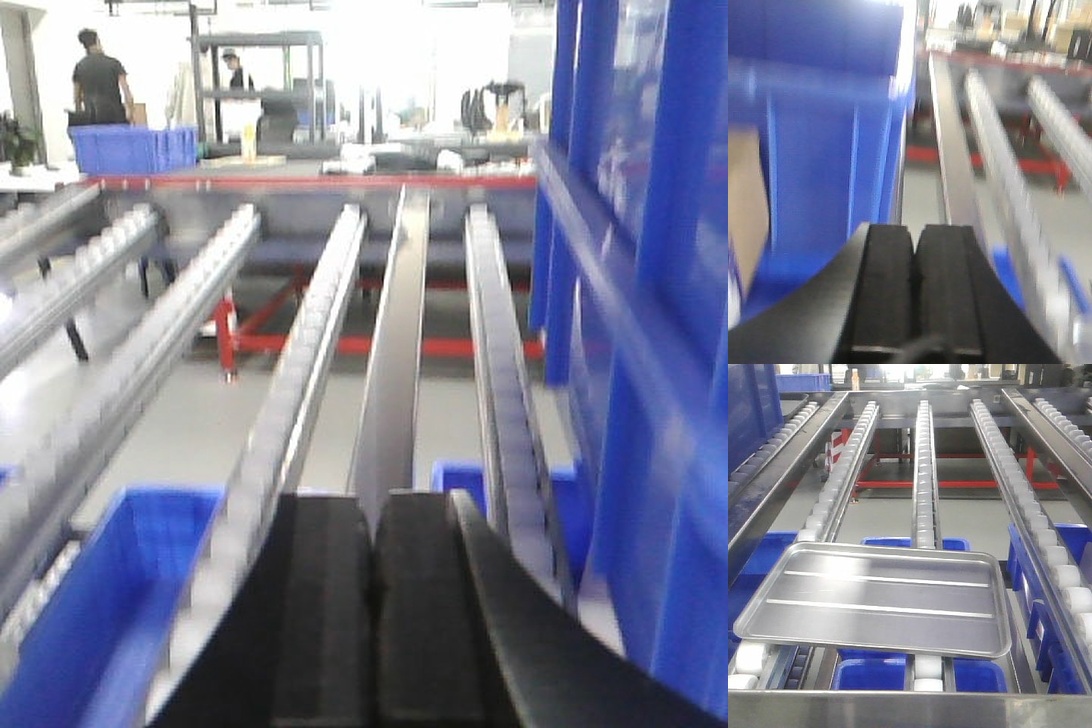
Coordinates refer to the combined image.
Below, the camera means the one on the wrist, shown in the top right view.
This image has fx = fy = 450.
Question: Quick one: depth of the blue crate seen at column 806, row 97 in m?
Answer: 0.309 m

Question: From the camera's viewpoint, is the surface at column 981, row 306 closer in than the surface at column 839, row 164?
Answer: Yes

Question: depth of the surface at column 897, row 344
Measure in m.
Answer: 0.079 m

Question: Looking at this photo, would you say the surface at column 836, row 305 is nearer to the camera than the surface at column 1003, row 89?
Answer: Yes

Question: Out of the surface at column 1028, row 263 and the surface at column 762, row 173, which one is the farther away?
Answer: The surface at column 1028, row 263

